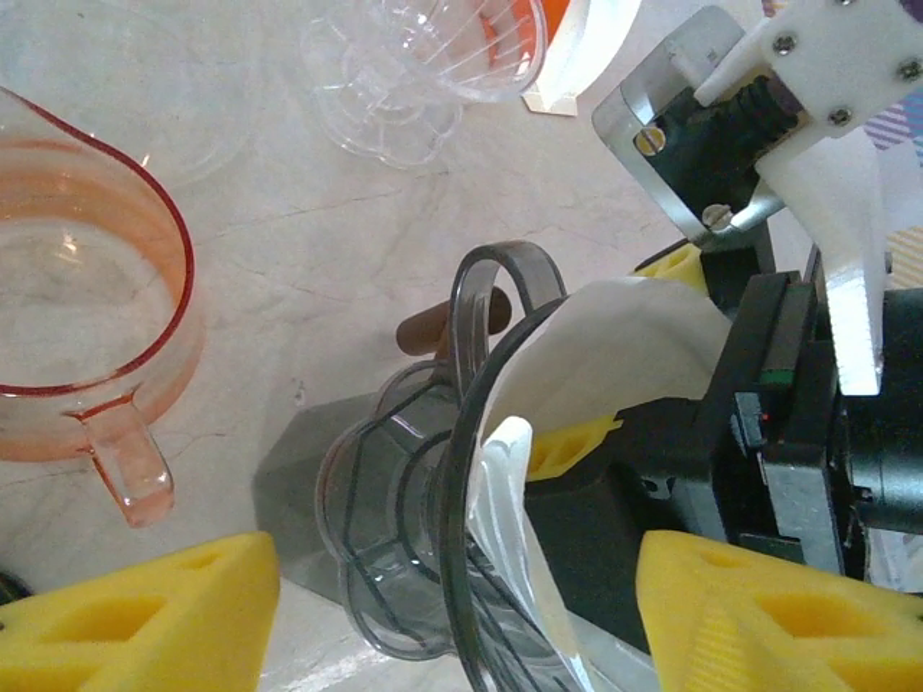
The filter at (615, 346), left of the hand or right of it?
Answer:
Right.
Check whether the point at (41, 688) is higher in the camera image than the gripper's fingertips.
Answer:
No.
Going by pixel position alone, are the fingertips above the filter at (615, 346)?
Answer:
No.
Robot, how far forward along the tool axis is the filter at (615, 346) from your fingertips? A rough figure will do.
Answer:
5 cm.
